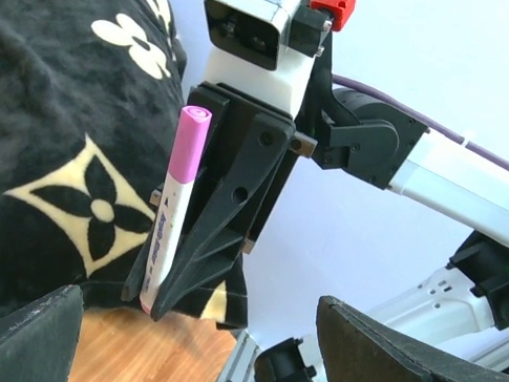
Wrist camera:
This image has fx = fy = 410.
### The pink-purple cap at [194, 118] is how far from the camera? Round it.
About 16 centimeters.

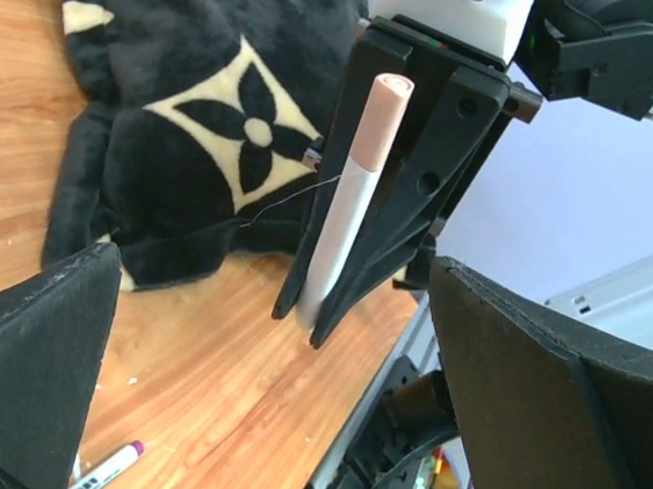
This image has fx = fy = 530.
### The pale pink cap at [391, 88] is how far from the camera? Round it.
About 16 centimeters.

